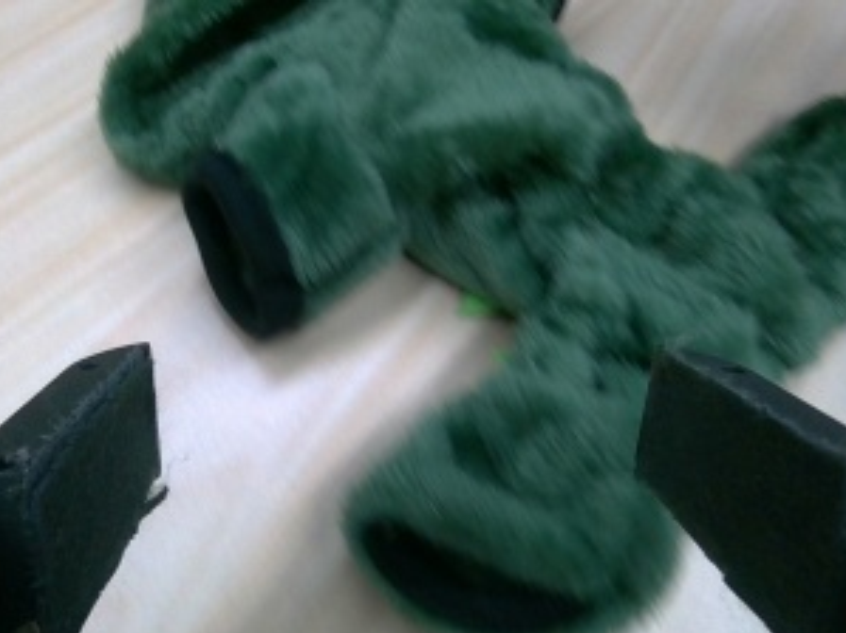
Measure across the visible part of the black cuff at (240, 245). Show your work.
Physical span: about 4.7 cm
Edge pixels: (204, 159), (276, 331)
Apparent span = sqrt((276 - 204)^2 + (331 - 159)^2) = 186 px
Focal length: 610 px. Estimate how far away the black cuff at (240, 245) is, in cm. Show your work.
Depth = focal length * physical span / apparent span = 610 * 4.7 / 186 = 15.4 cm
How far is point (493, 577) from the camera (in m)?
0.129
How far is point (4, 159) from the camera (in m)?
0.199
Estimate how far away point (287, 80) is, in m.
0.166
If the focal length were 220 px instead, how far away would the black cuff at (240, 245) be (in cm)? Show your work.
Depth = focal length * physical span / apparent span = 220 * 4.7 / 186 = 5.6 cm
